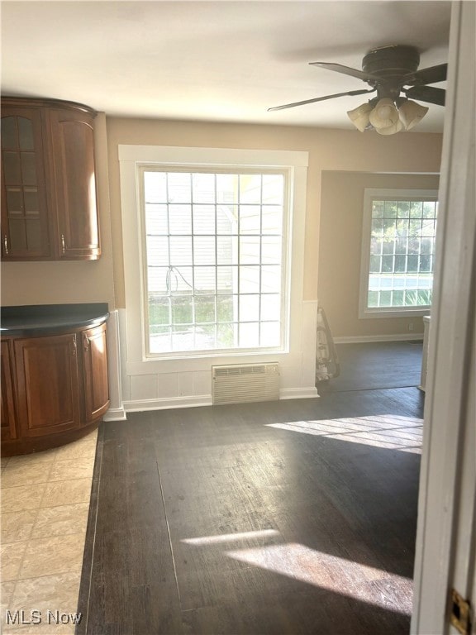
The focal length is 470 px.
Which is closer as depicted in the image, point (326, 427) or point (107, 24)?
point (107, 24)

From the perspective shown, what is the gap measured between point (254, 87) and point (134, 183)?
1.43 meters

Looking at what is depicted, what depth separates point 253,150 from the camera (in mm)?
4242

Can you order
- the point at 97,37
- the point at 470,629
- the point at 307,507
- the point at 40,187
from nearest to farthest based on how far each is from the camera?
the point at 470,629, the point at 97,37, the point at 307,507, the point at 40,187

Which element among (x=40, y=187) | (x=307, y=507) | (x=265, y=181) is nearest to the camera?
(x=307, y=507)

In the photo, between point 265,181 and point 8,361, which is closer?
point 8,361

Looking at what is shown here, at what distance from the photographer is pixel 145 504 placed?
112 inches

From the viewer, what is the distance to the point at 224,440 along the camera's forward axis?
3.74 m

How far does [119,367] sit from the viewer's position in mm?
4176

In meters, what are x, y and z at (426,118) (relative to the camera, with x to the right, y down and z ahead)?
(1.58, -1.67, 3.99)

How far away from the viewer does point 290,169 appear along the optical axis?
14.3ft

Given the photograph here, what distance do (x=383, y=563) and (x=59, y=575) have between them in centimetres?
156

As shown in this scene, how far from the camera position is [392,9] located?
1.98 m

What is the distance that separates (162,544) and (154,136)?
315cm

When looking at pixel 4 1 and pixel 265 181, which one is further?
pixel 265 181

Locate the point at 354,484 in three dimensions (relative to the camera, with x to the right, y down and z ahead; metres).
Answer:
(0.75, 1.08, 3.06)

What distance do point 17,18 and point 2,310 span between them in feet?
7.57

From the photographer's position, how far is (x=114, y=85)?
3031 millimetres

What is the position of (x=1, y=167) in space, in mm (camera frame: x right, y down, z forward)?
(-1698, -1076, 3404)

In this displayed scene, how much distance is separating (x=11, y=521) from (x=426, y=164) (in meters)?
4.55

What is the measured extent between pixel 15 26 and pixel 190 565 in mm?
2642

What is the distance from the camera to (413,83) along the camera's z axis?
2414 millimetres

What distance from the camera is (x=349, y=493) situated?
2.96 m
